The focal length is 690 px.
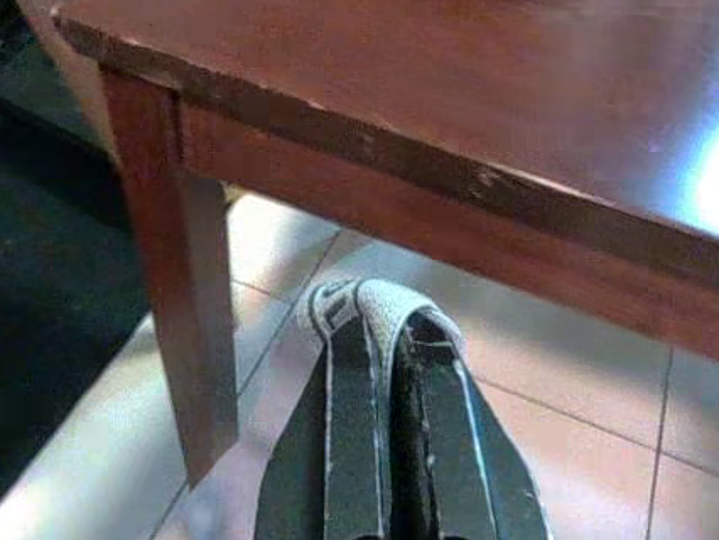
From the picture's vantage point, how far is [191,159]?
385 millimetres

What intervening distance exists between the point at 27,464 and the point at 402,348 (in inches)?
38.28

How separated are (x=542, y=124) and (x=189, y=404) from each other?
460 millimetres

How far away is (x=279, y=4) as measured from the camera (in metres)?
0.357

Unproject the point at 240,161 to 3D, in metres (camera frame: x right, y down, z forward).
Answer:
(-0.064, -0.058, 0.364)

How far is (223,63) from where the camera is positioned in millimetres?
319

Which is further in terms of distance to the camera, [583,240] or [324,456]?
[583,240]

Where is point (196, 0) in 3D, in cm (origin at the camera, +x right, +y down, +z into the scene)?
(-8.5, -14.1, 35.3)

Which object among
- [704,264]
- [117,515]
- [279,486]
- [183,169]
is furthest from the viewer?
[117,515]

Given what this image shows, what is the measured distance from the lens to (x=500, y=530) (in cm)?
6.9

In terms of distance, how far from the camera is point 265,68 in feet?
1.051

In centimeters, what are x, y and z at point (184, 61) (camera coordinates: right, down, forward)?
(-8.2, -9.8, 31.8)

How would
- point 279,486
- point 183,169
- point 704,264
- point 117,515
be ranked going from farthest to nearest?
point 117,515, point 183,169, point 704,264, point 279,486

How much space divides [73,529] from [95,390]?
0.208 meters

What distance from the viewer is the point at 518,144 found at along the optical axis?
301 mm

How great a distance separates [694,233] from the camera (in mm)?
276

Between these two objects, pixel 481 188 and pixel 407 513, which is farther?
pixel 481 188

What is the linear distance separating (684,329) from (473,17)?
0.188 m

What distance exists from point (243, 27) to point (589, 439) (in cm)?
87.9

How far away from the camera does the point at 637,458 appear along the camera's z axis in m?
1.015

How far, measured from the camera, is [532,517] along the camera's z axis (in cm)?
7.1

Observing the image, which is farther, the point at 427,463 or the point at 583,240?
the point at 583,240

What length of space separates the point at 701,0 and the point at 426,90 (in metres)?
0.191
